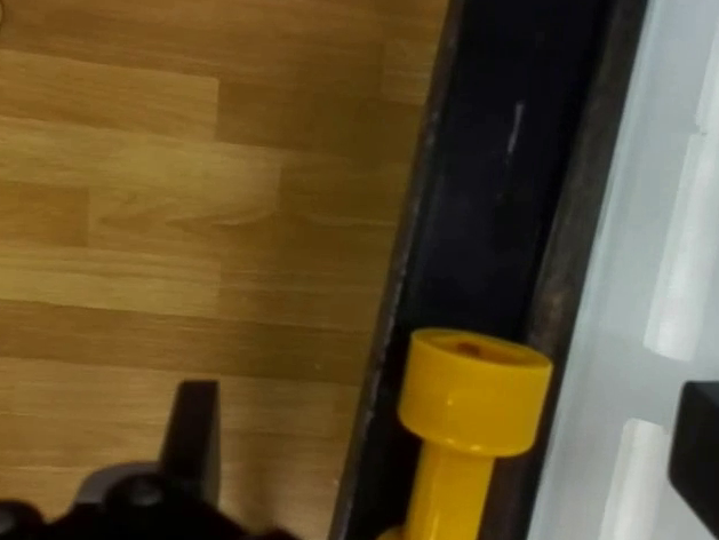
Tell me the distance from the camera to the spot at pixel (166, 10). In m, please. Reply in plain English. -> Judging by eye, the spot at pixel (166, 10) is 0.376 meters from the camera.
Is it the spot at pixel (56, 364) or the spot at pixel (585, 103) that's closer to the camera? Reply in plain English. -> Between the spot at pixel (56, 364) and the spot at pixel (585, 103), the lens is nearest to the spot at pixel (585, 103).
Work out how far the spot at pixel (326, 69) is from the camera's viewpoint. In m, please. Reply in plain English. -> The camera is separated from the spot at pixel (326, 69) by 0.394 meters.
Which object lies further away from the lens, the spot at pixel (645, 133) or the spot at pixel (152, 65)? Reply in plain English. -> In this photo, of the spot at pixel (645, 133) and the spot at pixel (152, 65), the more distant one is the spot at pixel (152, 65).
